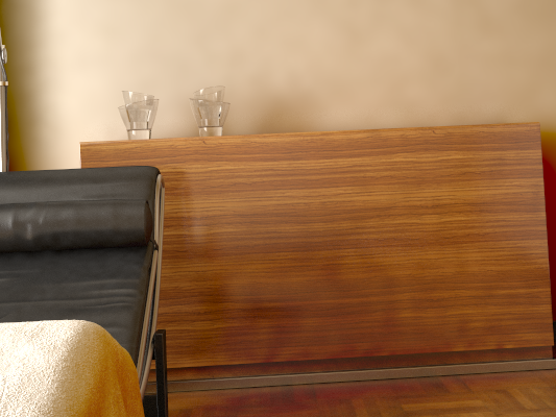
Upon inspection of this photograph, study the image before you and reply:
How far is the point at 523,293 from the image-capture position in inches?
132

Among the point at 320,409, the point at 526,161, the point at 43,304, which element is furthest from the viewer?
the point at 526,161

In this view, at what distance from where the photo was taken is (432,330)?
3364 millimetres

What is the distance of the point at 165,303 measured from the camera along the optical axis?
335cm

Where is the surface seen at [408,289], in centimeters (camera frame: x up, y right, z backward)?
(-29, 47, -336)

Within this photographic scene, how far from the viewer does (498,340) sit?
337 centimetres

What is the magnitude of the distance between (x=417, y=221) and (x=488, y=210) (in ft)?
0.87

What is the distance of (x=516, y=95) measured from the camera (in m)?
3.77

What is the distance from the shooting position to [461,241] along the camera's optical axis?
11.0ft

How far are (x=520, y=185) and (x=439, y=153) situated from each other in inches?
12.5

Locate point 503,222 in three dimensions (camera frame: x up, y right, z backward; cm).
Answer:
(-5, 82, -335)

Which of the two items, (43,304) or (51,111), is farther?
(51,111)

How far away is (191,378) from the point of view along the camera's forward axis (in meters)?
3.39

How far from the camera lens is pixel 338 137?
3.33 meters

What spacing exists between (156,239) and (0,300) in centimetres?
47

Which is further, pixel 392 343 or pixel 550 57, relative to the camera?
pixel 550 57

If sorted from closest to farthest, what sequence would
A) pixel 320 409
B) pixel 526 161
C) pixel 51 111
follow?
pixel 320 409 < pixel 526 161 < pixel 51 111

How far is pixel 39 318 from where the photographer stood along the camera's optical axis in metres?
2.42

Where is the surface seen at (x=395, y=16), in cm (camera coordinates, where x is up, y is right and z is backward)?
(80, 49, -375)

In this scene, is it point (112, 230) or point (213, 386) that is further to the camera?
point (213, 386)

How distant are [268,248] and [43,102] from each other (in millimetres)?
1154

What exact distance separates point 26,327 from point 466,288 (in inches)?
79.6

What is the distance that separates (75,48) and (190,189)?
0.88 m
